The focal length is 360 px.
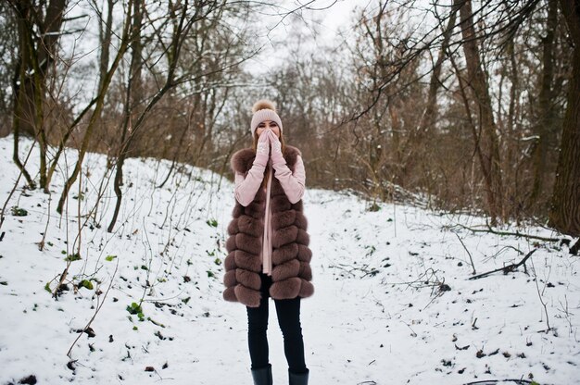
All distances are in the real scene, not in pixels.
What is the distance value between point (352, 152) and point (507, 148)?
3866mm

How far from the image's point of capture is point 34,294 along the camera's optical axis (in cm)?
276

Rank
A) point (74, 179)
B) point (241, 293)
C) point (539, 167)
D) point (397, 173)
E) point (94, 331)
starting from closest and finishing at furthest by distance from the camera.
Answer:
point (241, 293), point (94, 331), point (74, 179), point (539, 167), point (397, 173)

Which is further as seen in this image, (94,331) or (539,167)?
(539,167)

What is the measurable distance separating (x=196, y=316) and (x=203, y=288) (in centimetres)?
67

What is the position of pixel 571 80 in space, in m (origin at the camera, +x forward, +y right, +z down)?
(3.89, 3.07, -1.22)

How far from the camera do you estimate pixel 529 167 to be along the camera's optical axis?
10.0 meters

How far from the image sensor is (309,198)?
14.7m

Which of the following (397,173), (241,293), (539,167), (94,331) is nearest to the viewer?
(241,293)

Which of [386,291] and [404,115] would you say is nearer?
[386,291]

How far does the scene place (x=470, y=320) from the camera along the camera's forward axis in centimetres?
311

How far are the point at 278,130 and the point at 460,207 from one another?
6.22m

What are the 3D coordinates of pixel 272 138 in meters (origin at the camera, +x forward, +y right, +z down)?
(2.36, -0.11, -0.36)

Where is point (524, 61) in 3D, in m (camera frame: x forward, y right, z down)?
(9.23, 6.07, -3.39)

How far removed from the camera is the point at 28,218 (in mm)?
3848

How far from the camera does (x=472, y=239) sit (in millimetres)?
5012

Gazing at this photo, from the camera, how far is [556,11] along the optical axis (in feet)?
23.8

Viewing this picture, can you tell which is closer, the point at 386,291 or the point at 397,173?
the point at 386,291

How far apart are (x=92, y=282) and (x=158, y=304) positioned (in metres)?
0.65

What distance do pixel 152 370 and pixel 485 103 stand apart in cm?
620

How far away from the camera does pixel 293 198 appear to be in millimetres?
2293

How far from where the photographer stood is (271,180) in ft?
7.82

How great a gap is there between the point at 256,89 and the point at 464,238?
1419cm
